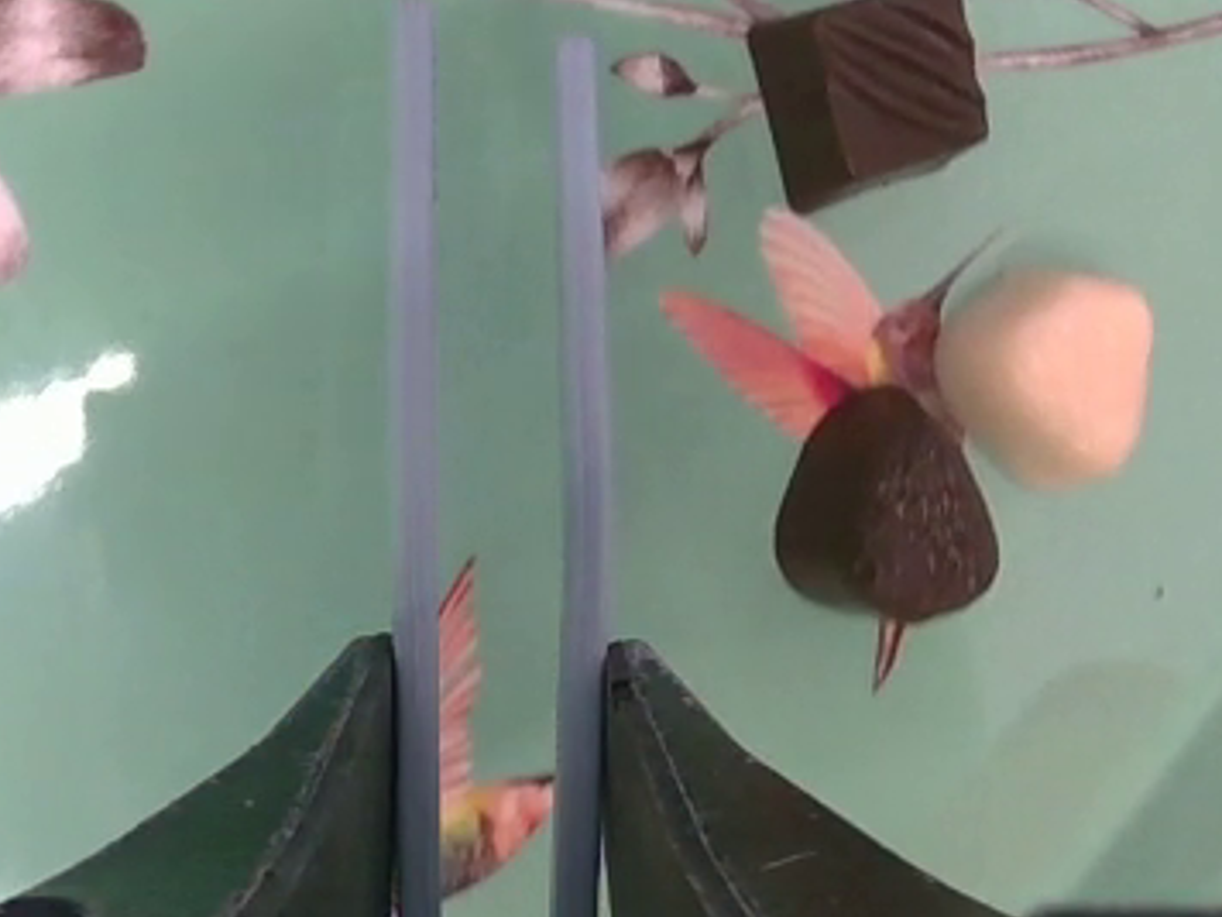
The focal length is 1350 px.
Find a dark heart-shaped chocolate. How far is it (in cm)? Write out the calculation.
Location: (887, 530)
Edge pixels: (828, 417), (923, 619)
Apparent size = √((923 - 828)² + (619 - 417)²) = 223 px
Physical size ≈ 3.2 cm
Distance from the camera = focal length · physical size / apparent size = 1350 · 3.2 / 223 = 19.4 cm
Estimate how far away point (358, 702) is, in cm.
12.0
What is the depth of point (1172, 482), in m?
0.213
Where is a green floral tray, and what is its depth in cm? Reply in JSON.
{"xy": [25, 530], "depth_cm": 17.5}
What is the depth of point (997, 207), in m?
0.200
